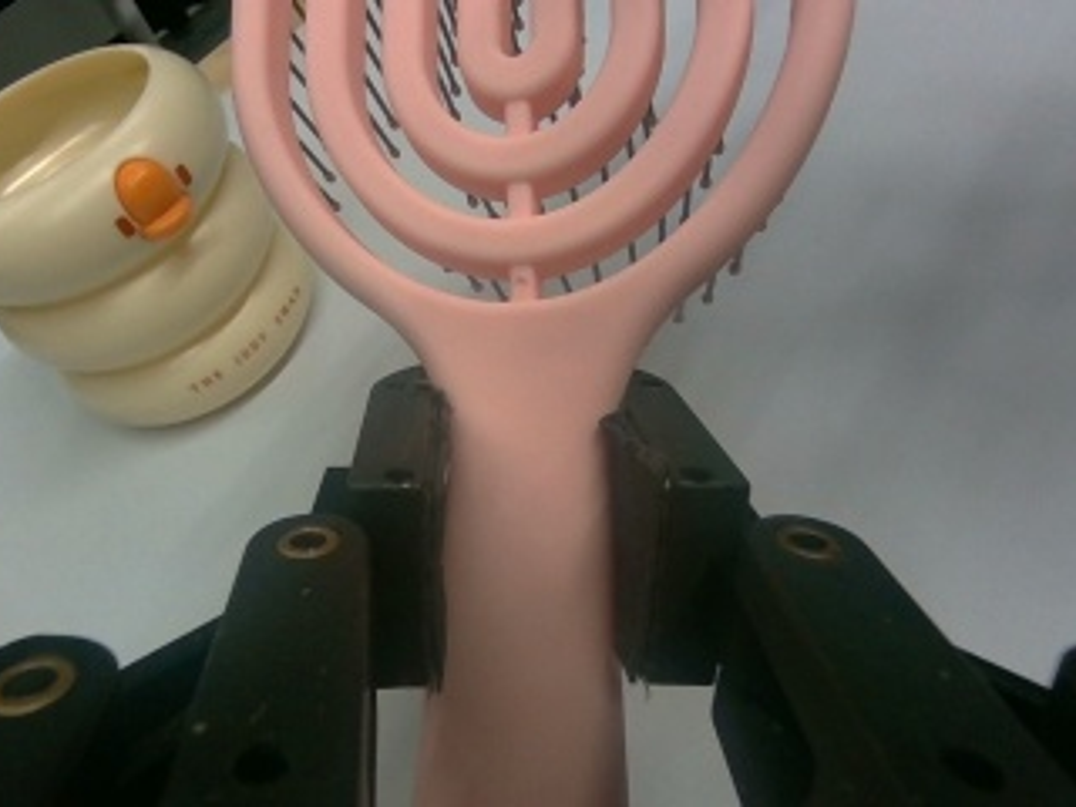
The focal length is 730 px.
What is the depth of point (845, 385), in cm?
20.5
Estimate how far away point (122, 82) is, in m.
0.24
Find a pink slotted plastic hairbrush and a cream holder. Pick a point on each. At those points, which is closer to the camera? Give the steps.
Pink slotted plastic hairbrush: at (529, 358), depth ≈ 8.6 cm
Cream holder: at (92, 213), depth ≈ 19.7 cm
Compare the depths: 8.6 < 19.7
Closer: pink slotted plastic hairbrush
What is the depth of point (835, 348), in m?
0.21
